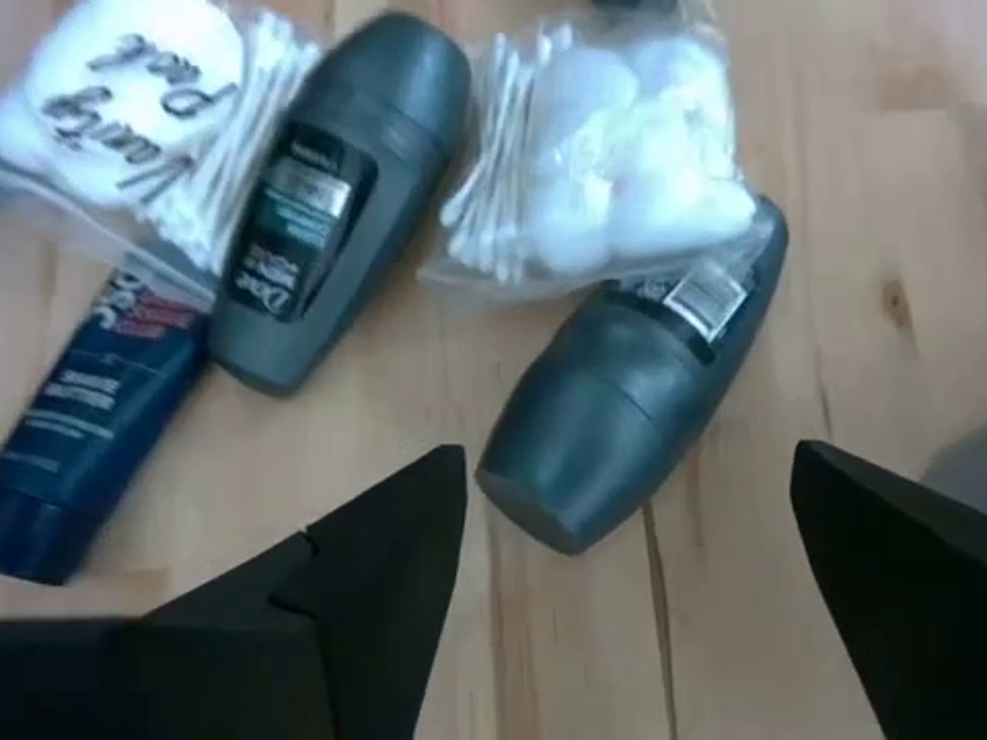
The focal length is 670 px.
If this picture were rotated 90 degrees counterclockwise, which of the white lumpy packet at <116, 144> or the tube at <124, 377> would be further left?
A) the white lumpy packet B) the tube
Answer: A) the white lumpy packet
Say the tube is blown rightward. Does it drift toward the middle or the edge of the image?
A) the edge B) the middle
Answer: B) the middle
